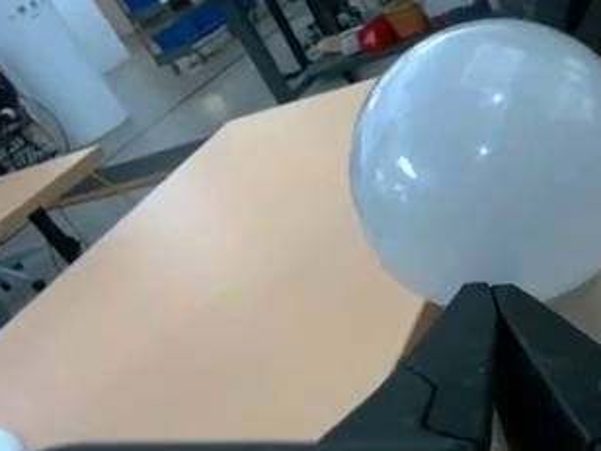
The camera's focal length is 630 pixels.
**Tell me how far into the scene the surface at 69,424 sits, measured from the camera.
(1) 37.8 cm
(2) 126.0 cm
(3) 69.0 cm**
(3) 69.0 cm

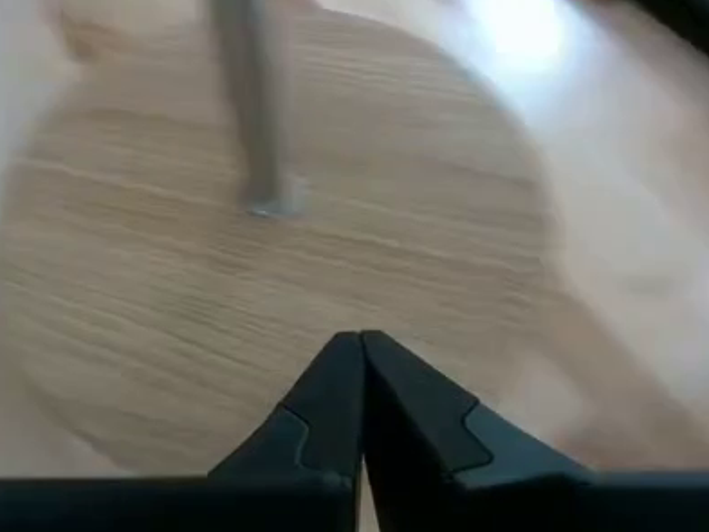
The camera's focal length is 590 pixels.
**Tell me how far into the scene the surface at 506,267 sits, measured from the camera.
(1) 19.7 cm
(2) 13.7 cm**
(2) 13.7 cm

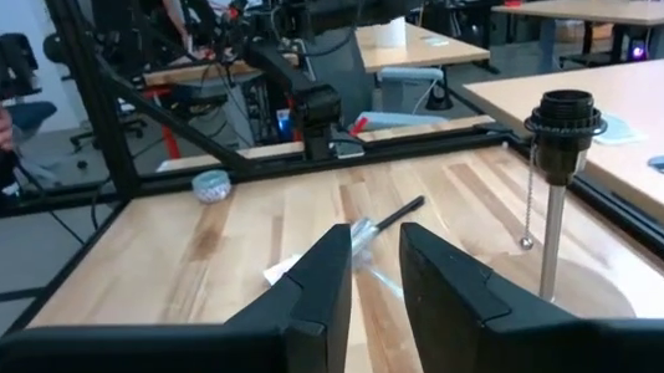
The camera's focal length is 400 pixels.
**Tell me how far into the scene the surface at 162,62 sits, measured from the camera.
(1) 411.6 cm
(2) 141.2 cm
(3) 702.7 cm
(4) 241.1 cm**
(4) 241.1 cm

